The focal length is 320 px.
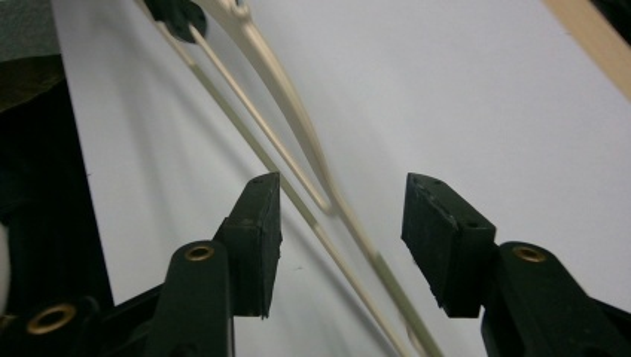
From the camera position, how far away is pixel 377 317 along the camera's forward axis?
22.6cm

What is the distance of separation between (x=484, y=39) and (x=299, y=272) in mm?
311

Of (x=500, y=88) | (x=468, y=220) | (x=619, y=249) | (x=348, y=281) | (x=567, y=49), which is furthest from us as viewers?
(x=567, y=49)

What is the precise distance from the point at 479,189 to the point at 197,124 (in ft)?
0.80

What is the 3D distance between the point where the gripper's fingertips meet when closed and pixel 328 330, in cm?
14.4

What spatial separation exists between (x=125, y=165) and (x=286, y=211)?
12.7cm

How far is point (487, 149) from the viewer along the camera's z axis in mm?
291

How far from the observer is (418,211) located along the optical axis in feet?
0.30

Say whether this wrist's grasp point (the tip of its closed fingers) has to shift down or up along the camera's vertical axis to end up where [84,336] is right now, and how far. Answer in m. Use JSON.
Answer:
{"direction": "down", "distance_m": 0.020}

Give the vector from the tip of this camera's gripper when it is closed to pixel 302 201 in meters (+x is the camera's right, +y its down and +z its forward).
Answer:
(-0.018, 0.012, 0.138)

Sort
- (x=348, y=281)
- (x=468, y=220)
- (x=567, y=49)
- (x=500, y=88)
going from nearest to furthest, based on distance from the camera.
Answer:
(x=468, y=220) < (x=348, y=281) < (x=500, y=88) < (x=567, y=49)

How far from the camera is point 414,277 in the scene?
0.785 feet

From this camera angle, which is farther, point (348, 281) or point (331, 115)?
point (331, 115)

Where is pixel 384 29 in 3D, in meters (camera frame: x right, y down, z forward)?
(0.072, -0.153, 0.331)

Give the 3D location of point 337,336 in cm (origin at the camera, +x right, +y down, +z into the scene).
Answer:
(1.5, 10.7, 21.8)

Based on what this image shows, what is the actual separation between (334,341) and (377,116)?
18.5 centimetres

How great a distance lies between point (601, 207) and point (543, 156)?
6.3 centimetres

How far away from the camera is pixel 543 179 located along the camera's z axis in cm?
28.6

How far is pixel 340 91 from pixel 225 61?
0.351 ft

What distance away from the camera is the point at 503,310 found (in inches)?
2.56

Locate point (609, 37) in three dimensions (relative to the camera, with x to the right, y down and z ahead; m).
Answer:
(0.338, -0.161, 0.370)

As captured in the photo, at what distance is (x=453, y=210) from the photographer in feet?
0.26

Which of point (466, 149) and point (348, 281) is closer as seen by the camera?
point (348, 281)

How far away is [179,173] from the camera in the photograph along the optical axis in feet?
0.81

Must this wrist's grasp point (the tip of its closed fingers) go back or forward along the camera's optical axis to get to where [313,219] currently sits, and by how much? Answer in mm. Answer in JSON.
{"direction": "forward", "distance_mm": 134}

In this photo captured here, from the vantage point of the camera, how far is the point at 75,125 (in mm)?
266

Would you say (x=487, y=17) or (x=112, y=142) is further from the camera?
(x=487, y=17)
